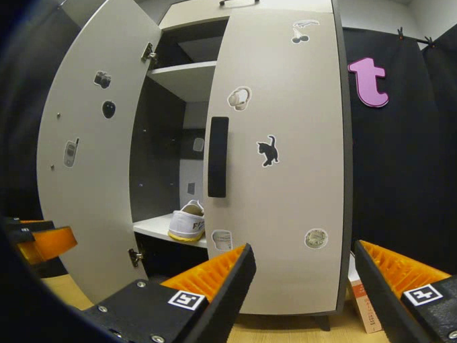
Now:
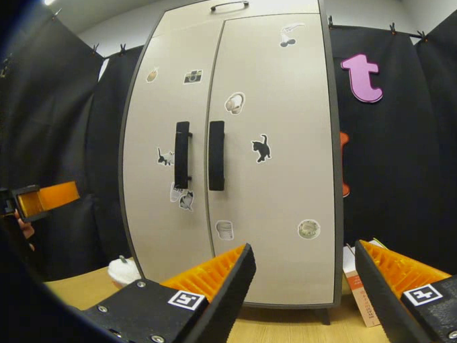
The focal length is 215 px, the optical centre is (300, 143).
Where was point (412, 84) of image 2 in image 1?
[419, 90]
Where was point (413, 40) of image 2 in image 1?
[420, 46]
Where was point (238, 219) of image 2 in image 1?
[239, 228]
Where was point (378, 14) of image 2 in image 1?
[384, 18]
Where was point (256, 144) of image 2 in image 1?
[262, 145]
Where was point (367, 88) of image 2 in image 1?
[373, 92]
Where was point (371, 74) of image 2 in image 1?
[378, 78]
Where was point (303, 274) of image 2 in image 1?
[306, 283]
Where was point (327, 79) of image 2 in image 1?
[340, 77]
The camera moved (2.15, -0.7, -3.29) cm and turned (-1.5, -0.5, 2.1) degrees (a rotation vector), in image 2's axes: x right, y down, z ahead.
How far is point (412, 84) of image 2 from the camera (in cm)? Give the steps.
In image 1: (419, 90)
Lens distortion: too large to triangulate
Depth by eye ~ 93.1 cm
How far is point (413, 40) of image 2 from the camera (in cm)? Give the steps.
In image 1: (420, 46)
Lens distortion: too large to triangulate
Depth by eye ~ 102.1 cm
